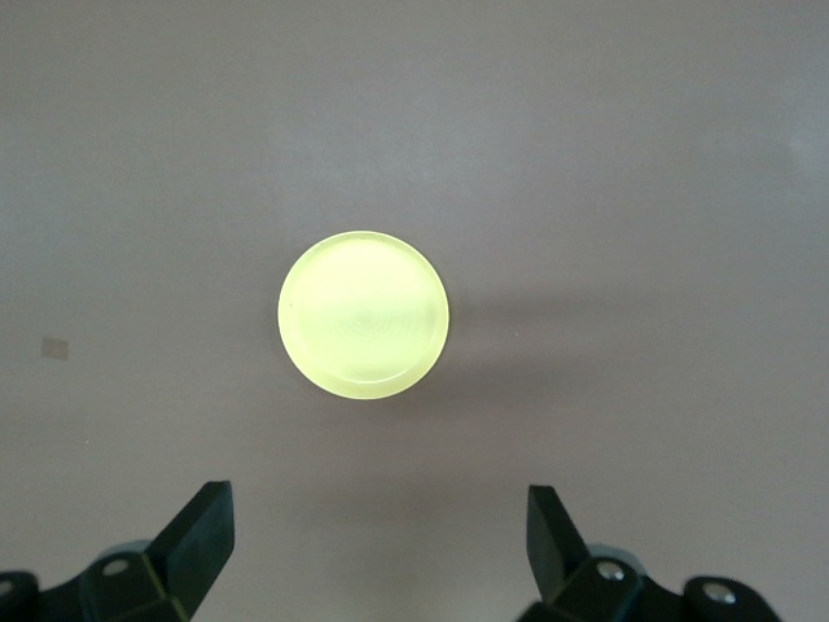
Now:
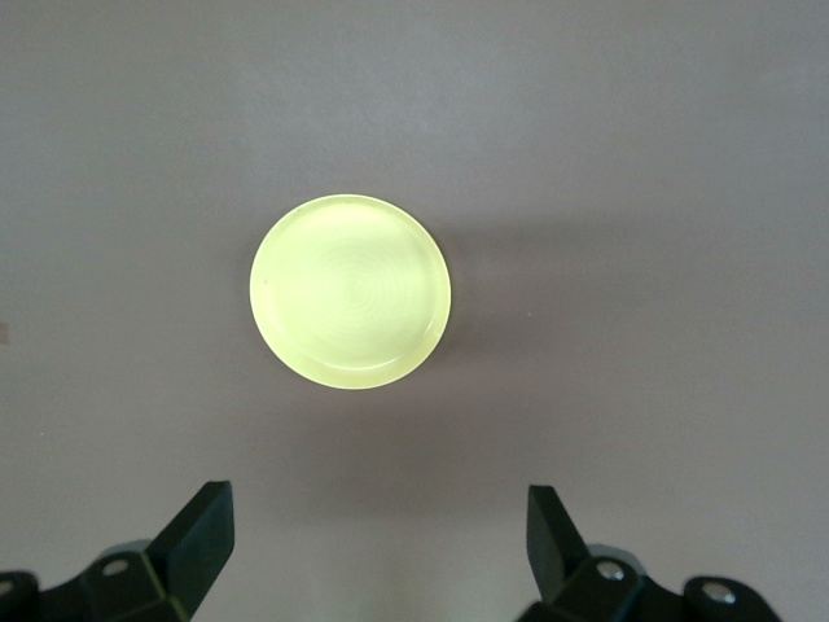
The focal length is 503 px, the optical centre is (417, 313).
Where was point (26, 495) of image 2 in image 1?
[67, 498]
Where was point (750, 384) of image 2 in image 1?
[715, 399]
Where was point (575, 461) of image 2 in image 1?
[562, 471]
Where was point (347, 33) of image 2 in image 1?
[365, 104]
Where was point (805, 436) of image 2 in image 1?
[768, 448]
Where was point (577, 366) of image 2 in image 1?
[560, 381]
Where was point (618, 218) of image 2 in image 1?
[590, 252]
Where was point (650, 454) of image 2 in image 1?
[629, 464]
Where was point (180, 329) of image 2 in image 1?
[215, 346]
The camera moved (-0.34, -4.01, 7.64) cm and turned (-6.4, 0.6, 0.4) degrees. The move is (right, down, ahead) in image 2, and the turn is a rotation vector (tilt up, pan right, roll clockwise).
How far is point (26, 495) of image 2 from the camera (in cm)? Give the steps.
In image 1: (67, 498)
Lens distortion: small
With the camera's turn undone = (67, 498) rotated by (6.4, -0.6, -0.4) degrees = (72, 440)
Disparity in y = 440 - 495 = -55 px
Pixels from centre = 440 - 313 = 127 px
Depth = (focal length * move down - pixels from centre * move ahead) / disparity = (503 * (-4.01) - 127 * 7.64) / (-55) = (-2017.03 - 970.28) / (-55) = -2987.31 / (-55) = 54.3 cm
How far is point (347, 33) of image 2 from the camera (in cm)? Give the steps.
In image 1: (365, 104)
Lens distortion: small
With the camera's turn undone = (365, 104) rotated by (6.4, -0.6, -0.4) degrees = (355, 35)
Disparity in x = 355 - 347 = 8 px, too small to triangulate
Estimated depth: about 41.9 cm
